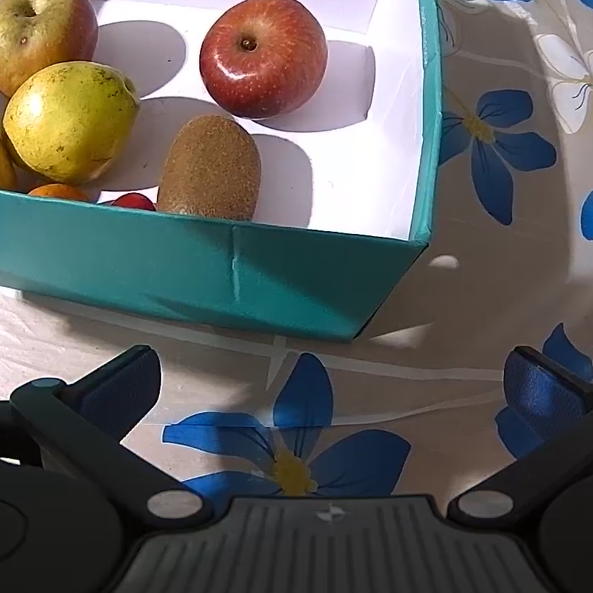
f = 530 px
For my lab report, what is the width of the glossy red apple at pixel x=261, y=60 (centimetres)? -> 6.5
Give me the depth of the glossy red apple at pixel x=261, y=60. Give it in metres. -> 0.244
